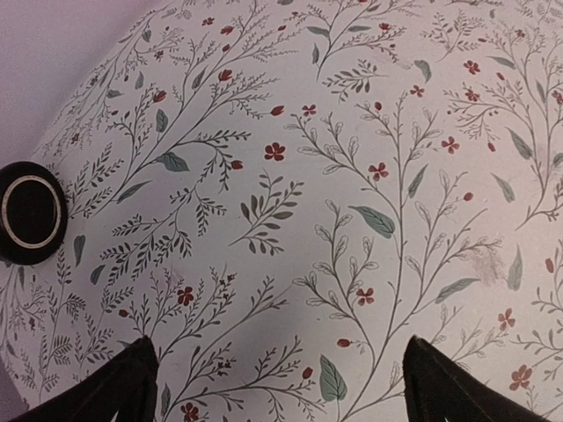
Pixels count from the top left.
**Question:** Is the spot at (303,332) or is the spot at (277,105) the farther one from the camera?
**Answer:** the spot at (277,105)

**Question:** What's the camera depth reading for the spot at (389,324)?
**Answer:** 17 cm

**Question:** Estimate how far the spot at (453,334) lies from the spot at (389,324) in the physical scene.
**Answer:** 4 cm

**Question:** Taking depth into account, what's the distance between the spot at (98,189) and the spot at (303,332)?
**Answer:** 23 cm

